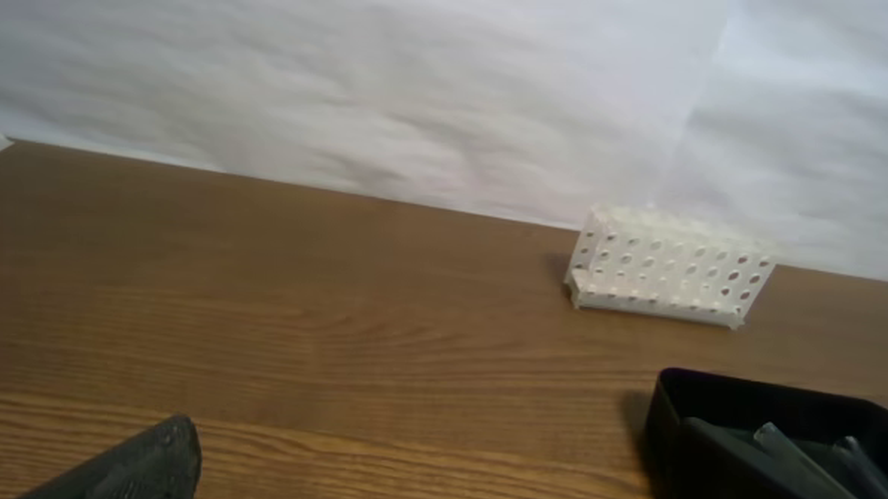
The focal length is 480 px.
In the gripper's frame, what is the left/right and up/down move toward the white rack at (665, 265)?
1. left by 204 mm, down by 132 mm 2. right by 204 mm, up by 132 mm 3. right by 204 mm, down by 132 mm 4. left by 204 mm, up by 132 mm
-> 3. right by 204 mm, down by 132 mm
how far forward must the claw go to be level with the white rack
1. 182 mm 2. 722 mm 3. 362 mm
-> 3. 362 mm
